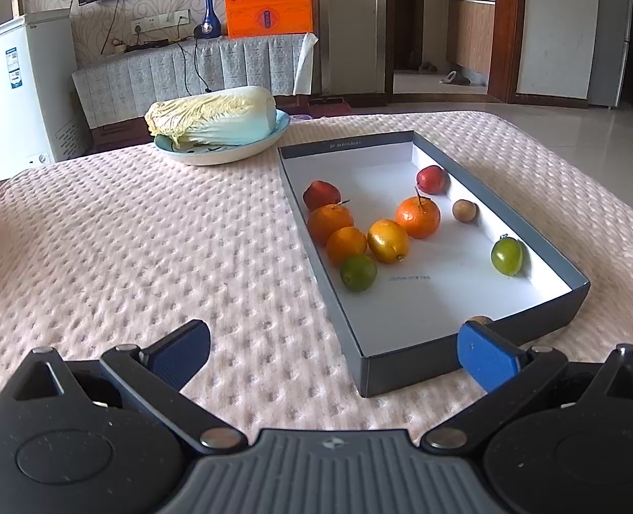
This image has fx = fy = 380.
larger camera distance the bed near (105, 231) or the spot at (123, 305):
bed near (105, 231)
larger camera distance the spot at (618, 284) or the spot at (528, 197):
spot at (528, 197)
larger camera distance the spot at (265, 95) or the spot at (335, 45):
spot at (335, 45)
